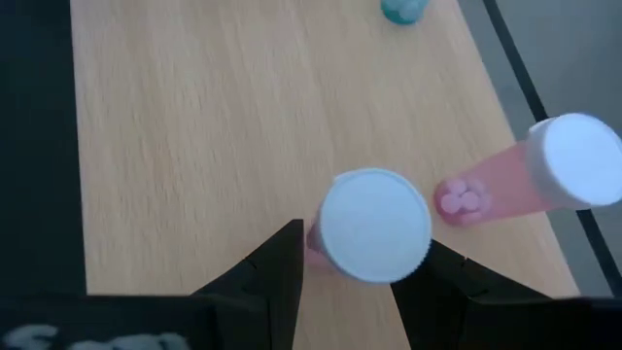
gripper-frame in-plane gripper move to the pink bottle seen at x=558, y=170: Right by 5.5 centimetres, up by 2.8 centimetres
fingertip distance (the blue-green bottle seen at x=411, y=14): 11.9 centimetres
hand move to the white cap seen at x=573, y=144: Right by 6.1 centimetres, up by 3.4 centimetres, back by 1.3 centimetres
the pink bottle seen at x=558, y=170 depth from viewpoint: 8.2 centimetres
